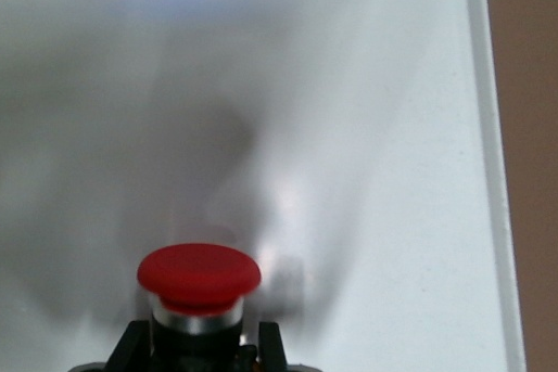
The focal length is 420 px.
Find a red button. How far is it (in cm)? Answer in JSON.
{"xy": [199, 279], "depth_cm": 12.6}
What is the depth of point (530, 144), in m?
0.172
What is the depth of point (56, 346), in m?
0.171
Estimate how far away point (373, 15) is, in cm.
16.7
